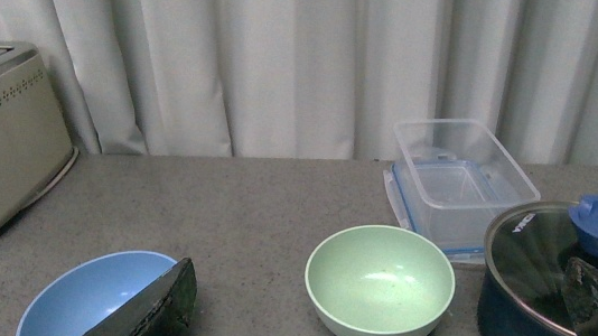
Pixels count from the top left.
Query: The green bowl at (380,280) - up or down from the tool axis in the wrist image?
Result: Down
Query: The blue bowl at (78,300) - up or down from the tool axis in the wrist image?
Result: Down
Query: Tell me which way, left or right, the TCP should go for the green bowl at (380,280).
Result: Right
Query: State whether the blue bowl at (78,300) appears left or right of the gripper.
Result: Left
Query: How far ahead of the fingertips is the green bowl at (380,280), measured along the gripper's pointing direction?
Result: Approximately 26.2 centimetres
